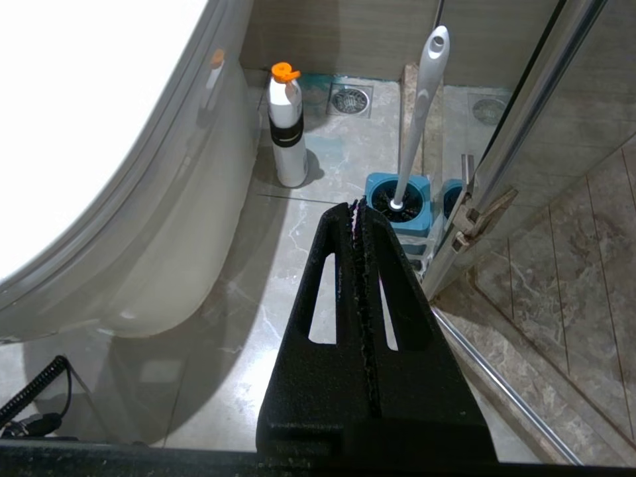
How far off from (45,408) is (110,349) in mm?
127

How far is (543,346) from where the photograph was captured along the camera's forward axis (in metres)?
0.664

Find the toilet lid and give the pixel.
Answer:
(4,152)

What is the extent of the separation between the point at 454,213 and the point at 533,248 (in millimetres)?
343

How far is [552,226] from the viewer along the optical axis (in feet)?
2.533

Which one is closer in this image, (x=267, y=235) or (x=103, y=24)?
(x=103, y=24)

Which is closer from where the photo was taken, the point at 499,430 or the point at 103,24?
the point at 103,24

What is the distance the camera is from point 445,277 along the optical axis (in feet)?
1.933

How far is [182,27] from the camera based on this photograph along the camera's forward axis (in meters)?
0.430

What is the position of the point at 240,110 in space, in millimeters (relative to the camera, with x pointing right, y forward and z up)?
(-141, 759, 230)

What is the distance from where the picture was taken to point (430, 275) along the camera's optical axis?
1.994ft

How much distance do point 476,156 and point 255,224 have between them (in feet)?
1.452

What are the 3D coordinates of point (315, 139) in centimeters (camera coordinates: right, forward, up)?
(-0.7, 88.6, 20.7)

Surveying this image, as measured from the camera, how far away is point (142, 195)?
391 millimetres

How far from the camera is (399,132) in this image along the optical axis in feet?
2.945

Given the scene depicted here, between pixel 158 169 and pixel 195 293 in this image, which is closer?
pixel 158 169

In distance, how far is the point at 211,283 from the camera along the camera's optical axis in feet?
2.403

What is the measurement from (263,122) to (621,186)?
0.720 metres
